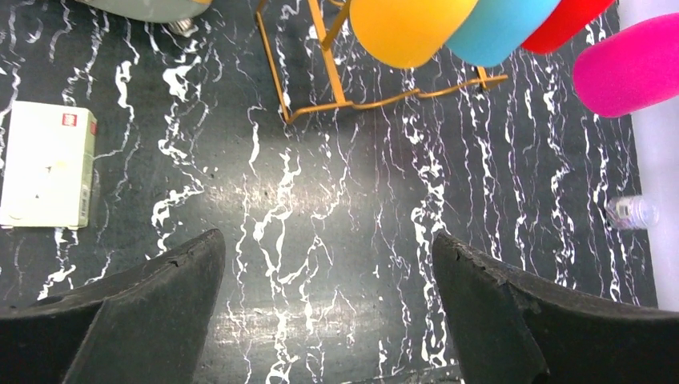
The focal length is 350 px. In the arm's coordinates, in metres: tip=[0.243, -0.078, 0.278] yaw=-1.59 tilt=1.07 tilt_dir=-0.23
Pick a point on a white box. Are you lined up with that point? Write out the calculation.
White box: pixel (53, 130)
Going straight down, the gripper lands at: (243, 243)
Error right in the picture ≈ -0.180 m
Error up in the picture ≈ 0.100 m
Picture right, in the arm's axes = (cos(yaw), sin(yaw)) = (cos(-1.59), sin(-1.59)) = (-0.019, -1.000)
Picture up, in the arm's axes = (-sin(yaw), cos(yaw)) = (1.000, -0.019)
Move = error right × picture right + error up × picture up = -0.180 × (-0.019, -1.000) + 0.100 × (1.000, -0.019) = (0.103, 0.178) m
Target = tip + move = (0.243, -0.078) + (0.103, 0.178) = (0.346, 0.100) m
Length of the move = √(0.103² + 0.178²) = 0.206 m
Lined up (within 0.02 m)? 0.206 ≥ 0.02, so no
